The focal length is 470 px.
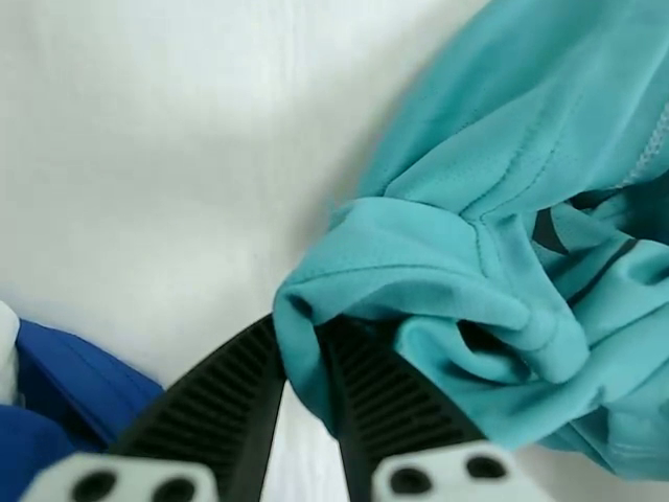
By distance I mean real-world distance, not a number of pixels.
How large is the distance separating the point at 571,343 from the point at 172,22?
19.0 centimetres

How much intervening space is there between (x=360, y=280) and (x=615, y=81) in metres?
0.10

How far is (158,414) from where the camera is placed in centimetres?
8.8

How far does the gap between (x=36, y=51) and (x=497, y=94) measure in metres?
0.19

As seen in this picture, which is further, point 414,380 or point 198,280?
point 198,280

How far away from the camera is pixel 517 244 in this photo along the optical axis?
6.06 inches

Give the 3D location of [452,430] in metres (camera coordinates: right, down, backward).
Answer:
(0.021, 0.033, -0.086)

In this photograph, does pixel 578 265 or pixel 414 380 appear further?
pixel 578 265

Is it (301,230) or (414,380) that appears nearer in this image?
(414,380)

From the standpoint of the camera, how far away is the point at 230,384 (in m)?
0.10

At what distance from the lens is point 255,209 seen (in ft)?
0.66

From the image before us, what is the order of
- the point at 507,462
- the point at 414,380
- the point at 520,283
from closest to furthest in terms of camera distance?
the point at 507,462
the point at 414,380
the point at 520,283

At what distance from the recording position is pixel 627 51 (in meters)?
0.15

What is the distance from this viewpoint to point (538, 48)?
0.16m

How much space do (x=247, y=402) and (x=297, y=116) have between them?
13.1 centimetres

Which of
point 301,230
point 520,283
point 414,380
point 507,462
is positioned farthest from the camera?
point 301,230

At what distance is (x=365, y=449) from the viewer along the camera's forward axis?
0.08 meters

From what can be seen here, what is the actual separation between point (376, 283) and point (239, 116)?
0.12 m

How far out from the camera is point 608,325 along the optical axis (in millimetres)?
150

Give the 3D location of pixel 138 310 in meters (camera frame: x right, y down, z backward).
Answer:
(-0.088, 0.027, -0.212)

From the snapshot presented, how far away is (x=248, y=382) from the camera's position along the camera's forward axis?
0.333ft

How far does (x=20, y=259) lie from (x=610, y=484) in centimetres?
27.9

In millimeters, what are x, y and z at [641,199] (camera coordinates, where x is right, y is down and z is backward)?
(110, -18, -170)
